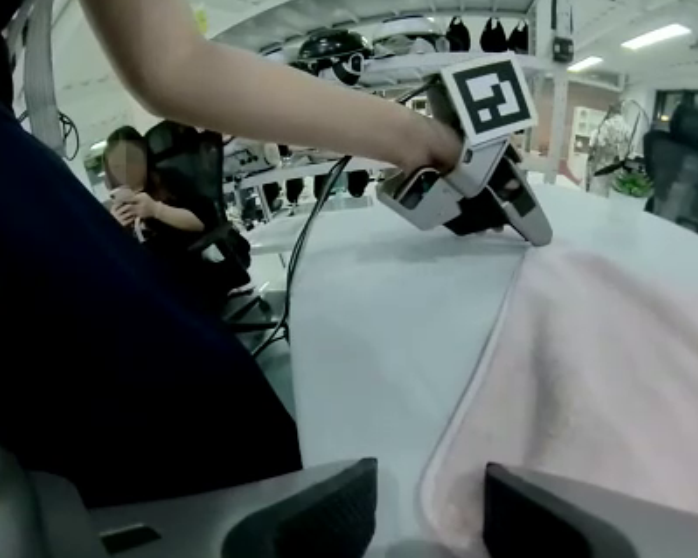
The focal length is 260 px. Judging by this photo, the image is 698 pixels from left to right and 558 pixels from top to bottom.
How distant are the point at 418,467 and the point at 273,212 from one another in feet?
7.867

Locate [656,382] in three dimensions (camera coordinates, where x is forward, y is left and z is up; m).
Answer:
(0.079, -0.180, -0.053)

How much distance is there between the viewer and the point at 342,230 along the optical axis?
0.408 m

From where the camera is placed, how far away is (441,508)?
77 mm

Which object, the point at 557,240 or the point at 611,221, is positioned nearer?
the point at 557,240

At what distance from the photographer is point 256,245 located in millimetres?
1808

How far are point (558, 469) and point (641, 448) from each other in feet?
0.150

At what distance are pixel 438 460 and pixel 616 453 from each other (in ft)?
0.294

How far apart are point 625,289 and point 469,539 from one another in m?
0.246

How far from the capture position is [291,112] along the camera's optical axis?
0.725 feet

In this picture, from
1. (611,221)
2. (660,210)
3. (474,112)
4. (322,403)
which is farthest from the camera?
(660,210)

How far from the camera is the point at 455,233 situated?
29.5cm

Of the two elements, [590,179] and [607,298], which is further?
[590,179]

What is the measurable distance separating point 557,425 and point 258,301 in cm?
167.7

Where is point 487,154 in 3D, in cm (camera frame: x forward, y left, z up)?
(18.6, -10.1, 10.3)

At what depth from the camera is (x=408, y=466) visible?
0.098 metres

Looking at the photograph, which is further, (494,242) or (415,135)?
(494,242)

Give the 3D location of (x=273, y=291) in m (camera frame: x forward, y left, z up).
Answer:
(1.957, 0.539, -0.078)

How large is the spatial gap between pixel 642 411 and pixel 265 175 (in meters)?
1.666

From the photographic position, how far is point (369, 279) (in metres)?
0.258

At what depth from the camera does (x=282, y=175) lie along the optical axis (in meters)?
1.430

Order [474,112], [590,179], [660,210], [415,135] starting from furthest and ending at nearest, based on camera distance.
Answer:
[590,179] > [660,210] > [415,135] > [474,112]

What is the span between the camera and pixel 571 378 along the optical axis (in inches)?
4.14
